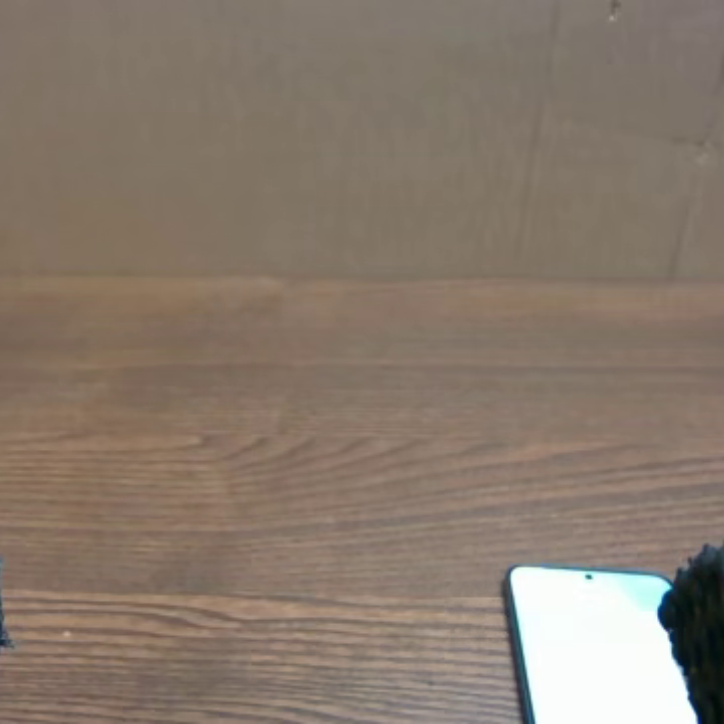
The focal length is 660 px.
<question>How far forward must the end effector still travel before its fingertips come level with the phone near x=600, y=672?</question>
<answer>10.9 cm</answer>
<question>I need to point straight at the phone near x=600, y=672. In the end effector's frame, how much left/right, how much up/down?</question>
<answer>11.4 cm right, 15.5 cm down</answer>
